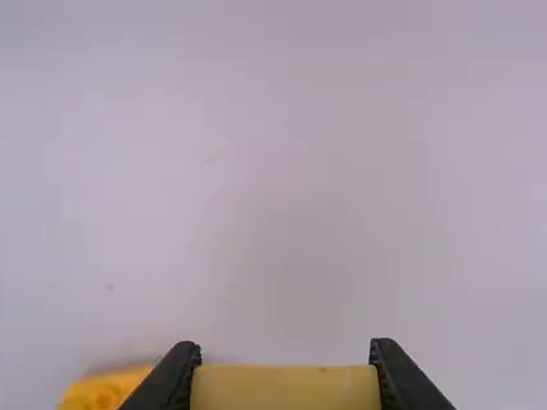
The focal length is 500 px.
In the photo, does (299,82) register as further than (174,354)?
Yes

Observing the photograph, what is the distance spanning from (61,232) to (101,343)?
5.1 centimetres

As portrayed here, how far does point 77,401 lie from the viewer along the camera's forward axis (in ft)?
0.64

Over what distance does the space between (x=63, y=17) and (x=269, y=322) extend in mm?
162

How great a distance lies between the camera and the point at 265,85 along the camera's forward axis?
0.724 ft

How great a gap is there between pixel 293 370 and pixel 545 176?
0.19 meters

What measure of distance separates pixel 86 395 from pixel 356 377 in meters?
0.15

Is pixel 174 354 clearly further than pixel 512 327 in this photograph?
No

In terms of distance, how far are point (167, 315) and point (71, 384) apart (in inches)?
1.97

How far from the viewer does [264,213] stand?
220 mm

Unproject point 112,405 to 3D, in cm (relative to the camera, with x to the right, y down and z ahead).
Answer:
(-6.2, 7.7, 19.5)

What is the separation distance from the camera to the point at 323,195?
0.726 ft

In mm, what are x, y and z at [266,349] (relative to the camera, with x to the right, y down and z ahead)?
(-3, 63, 220)

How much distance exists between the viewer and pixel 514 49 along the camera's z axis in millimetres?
224

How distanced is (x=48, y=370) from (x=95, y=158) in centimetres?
9.3

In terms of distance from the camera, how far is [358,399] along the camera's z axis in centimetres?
7.9

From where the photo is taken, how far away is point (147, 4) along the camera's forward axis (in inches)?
8.64

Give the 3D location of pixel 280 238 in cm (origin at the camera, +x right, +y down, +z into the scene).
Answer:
(0.3, 1.5, 22.1)

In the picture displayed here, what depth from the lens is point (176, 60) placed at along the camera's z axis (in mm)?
220

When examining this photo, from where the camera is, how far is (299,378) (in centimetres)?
8.1

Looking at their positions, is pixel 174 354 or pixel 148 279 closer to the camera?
pixel 174 354
